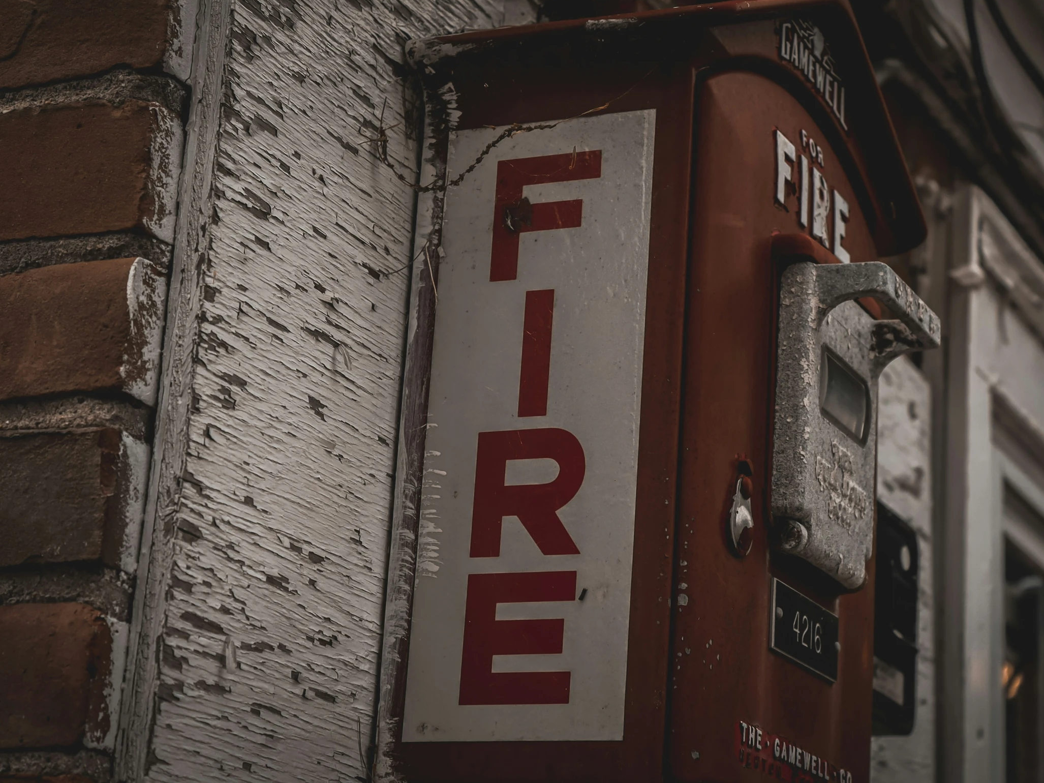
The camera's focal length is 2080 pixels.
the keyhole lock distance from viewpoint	34 inches
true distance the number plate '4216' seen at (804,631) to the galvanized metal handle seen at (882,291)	6 inches
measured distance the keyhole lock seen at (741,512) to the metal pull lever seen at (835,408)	4 inches
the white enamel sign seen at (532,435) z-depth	35 inches
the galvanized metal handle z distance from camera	36 inches
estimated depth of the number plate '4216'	36 inches
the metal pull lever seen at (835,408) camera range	37 inches
